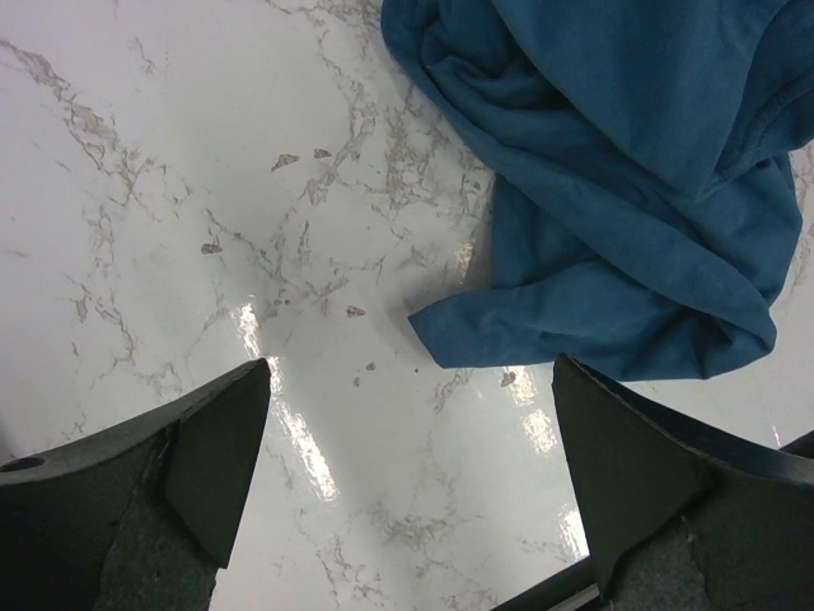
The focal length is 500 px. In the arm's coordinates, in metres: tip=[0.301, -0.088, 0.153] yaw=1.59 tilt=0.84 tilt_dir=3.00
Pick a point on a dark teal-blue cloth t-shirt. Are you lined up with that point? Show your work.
Dark teal-blue cloth t-shirt: pixel (634, 124)
Spot straight below the gripper: (368, 326)
Gap right in the picture ≈ 0.106 m
Gap up in the picture ≈ 0.093 m
Picture right, in the arm's axes = (cos(yaw), sin(yaw)) = (cos(1.59), sin(1.59)) = (-0.019, 1.000)
Picture up, in the arm's axes = (-sin(yaw), cos(yaw)) = (-1.000, -0.019)
Move = gap right × picture right + gap up × picture up = 0.106 × (-0.019, 1.000) + 0.093 × (-1.000, -0.019) = (-0.095, 0.104) m
New position = tip + move = (0.301, -0.088) + (-0.095, 0.104) = (0.206, 0.016) m
Distance to move = √((-0.095)² + 0.104²) = 0.141 m
Lined up (within 0.02 m)? 0.141 ≥ 0.02, so no
